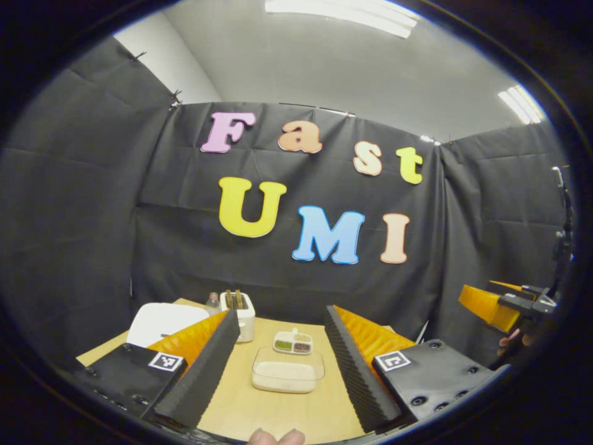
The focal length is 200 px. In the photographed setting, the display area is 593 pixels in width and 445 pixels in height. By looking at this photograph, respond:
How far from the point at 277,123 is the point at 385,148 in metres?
0.677

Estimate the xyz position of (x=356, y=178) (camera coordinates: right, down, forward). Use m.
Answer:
(0.331, -0.276, 1.032)

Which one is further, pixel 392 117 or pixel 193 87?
pixel 392 117

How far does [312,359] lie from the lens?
59.3 centimetres

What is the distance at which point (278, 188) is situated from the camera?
3.289 ft

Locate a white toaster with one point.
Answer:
(239, 307)

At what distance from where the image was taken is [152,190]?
941mm

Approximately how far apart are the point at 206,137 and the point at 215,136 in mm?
59

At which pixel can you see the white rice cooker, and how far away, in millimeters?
(161, 321), 463 millimeters

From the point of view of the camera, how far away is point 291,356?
601 millimetres

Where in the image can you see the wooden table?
(281, 414)

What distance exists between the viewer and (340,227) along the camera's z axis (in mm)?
1018

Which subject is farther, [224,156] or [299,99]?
[299,99]

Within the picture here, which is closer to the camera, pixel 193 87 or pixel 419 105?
pixel 193 87

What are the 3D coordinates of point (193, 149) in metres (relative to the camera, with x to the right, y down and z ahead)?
(-0.616, -0.505, 1.001)

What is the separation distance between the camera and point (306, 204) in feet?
3.342

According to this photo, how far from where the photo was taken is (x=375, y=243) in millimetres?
1023

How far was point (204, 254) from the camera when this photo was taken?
3.136 ft

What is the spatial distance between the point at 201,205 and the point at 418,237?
4.181 ft

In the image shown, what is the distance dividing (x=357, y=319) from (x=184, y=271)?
3.493ft
